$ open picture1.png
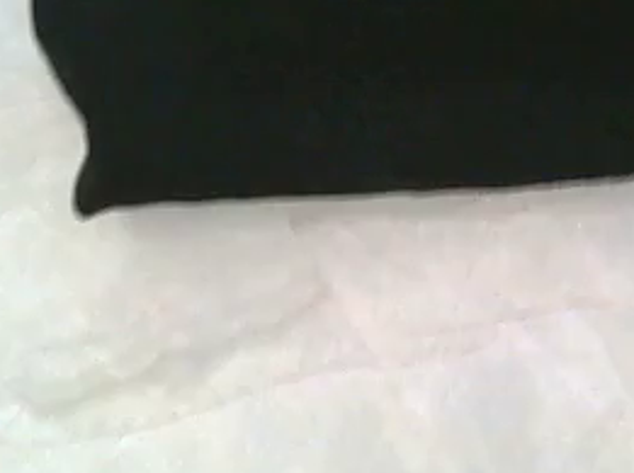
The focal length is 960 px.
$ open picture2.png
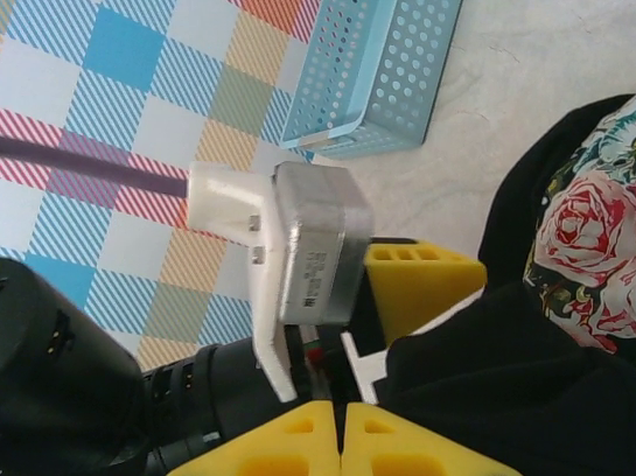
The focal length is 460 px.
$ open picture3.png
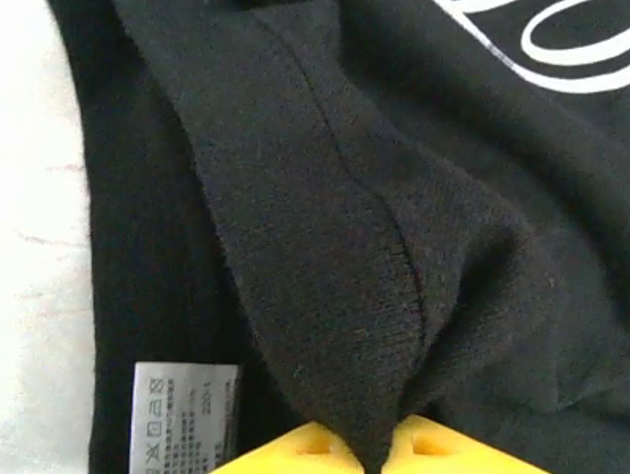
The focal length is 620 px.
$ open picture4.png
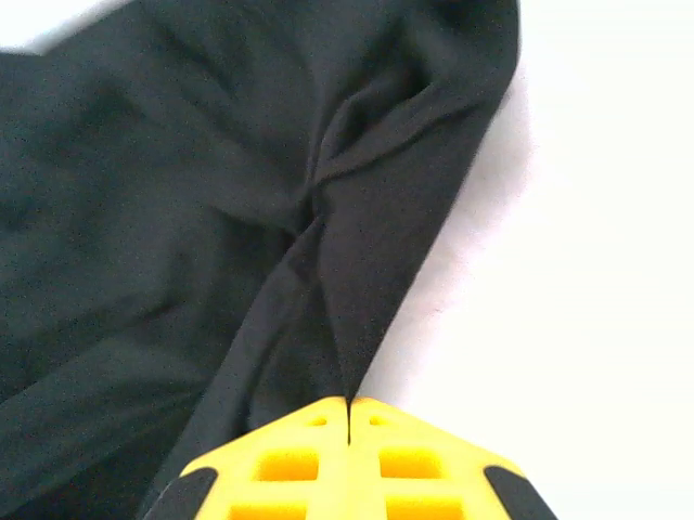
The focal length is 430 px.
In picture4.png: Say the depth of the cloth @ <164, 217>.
0.243 metres
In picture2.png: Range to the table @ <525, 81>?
0.382 metres
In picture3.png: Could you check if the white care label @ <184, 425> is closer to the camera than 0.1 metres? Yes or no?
No
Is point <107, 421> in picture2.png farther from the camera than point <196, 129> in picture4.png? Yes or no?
No
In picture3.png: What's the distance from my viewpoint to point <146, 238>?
0.138 metres
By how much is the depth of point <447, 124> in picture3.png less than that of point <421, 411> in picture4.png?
0.049 metres
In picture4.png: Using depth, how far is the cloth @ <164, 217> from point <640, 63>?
0.238 metres
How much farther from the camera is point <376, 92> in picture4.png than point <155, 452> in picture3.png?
0.063 metres
